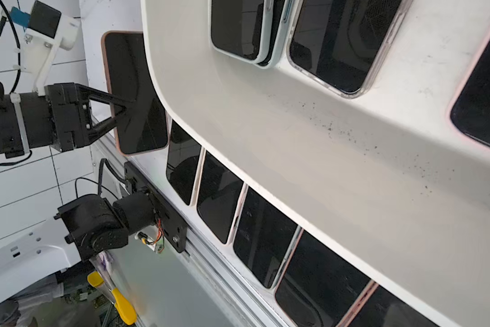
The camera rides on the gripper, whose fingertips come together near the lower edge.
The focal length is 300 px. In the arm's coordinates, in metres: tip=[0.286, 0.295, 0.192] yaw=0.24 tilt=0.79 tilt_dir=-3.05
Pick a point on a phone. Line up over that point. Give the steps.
Phone: at (141, 122)
Going straight down, the gripper lands at: (421, 161)
Error right in the picture ~ -0.318 m
Error up in the picture ~ -0.030 m, after correcting for the viewing angle (in raw pixels, the point is above the landing spot)
Picture right, in the arm's axes = (cos(yaw), sin(yaw)) = (cos(0.24), sin(0.24)) = (0.971, 0.238)
Picture up, in the arm's axes = (-sin(yaw), cos(yaw)) = (-0.238, 0.971)
Move = error right * picture right + error up * picture up = -0.318 * (0.971, 0.238) + (-0.030) * (-0.238, 0.971) = (-0.302, -0.105) m
Goal = tip + move = (0.286, 0.295) + (-0.302, -0.105) = (-0.016, 0.190) m
Length of the move = sqrt((-0.302)**2 + (-0.105)**2) = 0.320 m
Already lined up (within 0.02 m)? 0.320 >= 0.02, so no
